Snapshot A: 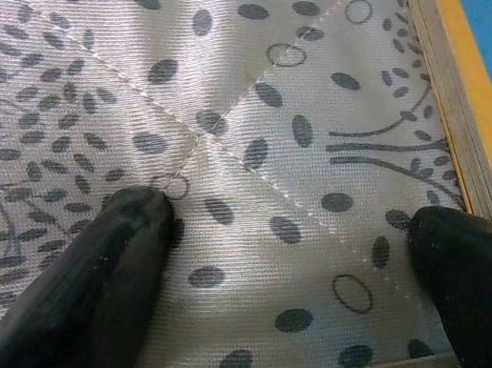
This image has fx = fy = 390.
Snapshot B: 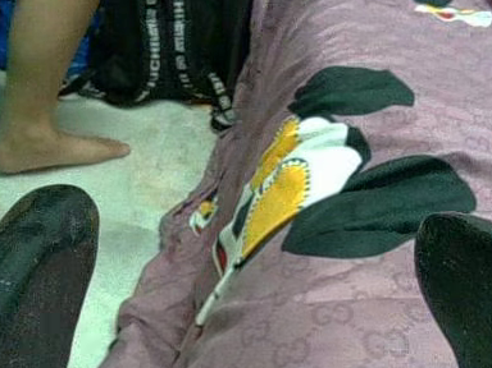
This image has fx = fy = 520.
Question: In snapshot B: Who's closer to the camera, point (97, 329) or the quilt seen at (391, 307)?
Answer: the quilt seen at (391, 307)

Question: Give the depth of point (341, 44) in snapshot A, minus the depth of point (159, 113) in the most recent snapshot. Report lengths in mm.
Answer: -1057 millimetres

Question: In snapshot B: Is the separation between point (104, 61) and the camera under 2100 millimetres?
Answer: yes

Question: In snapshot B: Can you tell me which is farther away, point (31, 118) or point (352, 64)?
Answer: point (31, 118)

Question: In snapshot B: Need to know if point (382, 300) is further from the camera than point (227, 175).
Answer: no

